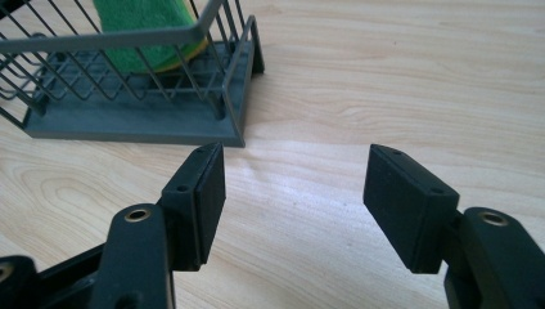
### Which has the larger distance to the camera, the surface at [481, 121] or the surface at [480, 26]?
The surface at [480, 26]

### What's nearer the camera in this picture, the surface at [318, 272] or the sponge at [144, 19]?
The surface at [318, 272]

### Work out how far the surface at [145, 27] is from the sponge at [144, 19].
0.5 cm

### I'd like to know which is nearer the camera: the surface at [275, 289] or the surface at [145, 27].
The surface at [275, 289]

